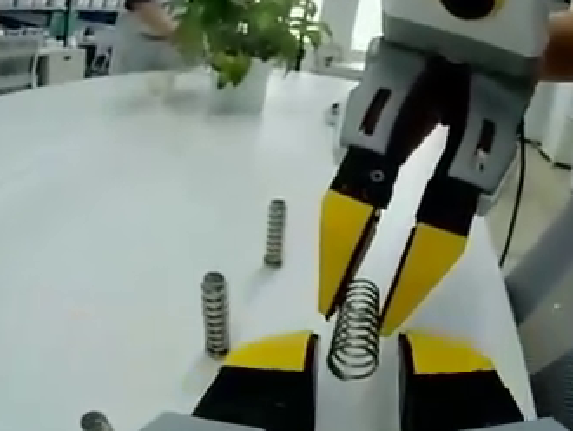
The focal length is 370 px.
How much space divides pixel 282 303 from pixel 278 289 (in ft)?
0.053

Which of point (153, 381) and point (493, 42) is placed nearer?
point (493, 42)

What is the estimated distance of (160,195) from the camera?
399mm

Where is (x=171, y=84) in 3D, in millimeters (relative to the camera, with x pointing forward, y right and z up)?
(822, -290, 301)

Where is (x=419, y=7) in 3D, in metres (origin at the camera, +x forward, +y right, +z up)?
(0.130, 0.053, 0.087)

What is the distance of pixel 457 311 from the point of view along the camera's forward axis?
0.258 meters

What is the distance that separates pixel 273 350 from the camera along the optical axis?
0.326 feet

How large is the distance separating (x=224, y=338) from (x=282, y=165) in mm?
347

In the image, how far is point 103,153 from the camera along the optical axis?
491mm

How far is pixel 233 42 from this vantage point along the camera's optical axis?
73.6cm

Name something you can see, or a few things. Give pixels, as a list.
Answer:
- bare pin (98, 430)

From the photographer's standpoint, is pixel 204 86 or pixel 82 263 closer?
pixel 82 263

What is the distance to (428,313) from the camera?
0.845 ft

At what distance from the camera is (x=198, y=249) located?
0.316 metres

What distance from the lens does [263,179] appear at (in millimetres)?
472

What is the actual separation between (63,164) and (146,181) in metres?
0.143

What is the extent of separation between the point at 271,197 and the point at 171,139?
25.3 centimetres

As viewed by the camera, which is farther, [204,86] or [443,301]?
[204,86]
